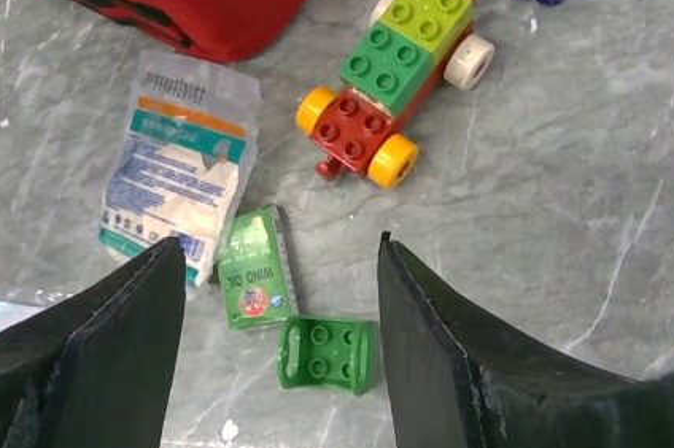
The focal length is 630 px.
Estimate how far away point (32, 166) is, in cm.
39.4
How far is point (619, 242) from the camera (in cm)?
29.2
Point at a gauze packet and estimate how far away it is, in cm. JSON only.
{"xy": [175, 167], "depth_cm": 34.7}
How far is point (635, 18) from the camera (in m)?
0.31
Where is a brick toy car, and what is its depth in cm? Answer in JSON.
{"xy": [398, 77], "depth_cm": 28.8}
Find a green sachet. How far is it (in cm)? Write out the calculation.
Location: (255, 269)
Edge pixels: (247, 213), (262, 326)
Apparent size = sqrt((262 - 247)**2 + (326 - 213)**2) = 114 px
Physical size ~ 5.8 cm
Distance from the camera = focal length * physical size / apparent size = 630 * 5.8 / 114 = 32.1 cm
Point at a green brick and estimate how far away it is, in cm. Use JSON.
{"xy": [326, 355], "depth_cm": 31.5}
